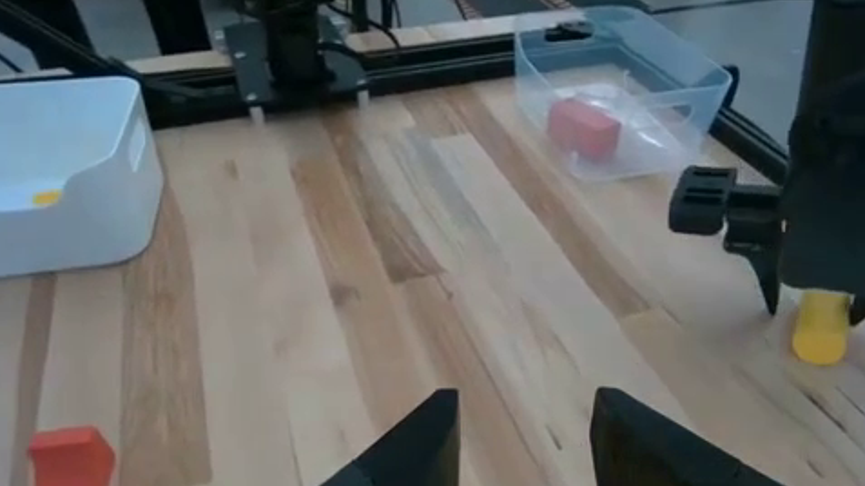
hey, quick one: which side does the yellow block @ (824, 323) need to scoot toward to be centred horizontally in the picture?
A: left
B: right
A
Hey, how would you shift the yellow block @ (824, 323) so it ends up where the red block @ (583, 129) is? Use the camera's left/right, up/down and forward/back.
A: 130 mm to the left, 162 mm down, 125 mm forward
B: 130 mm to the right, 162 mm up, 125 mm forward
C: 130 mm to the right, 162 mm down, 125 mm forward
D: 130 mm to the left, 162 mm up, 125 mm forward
D
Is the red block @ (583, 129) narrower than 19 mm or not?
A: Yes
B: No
B
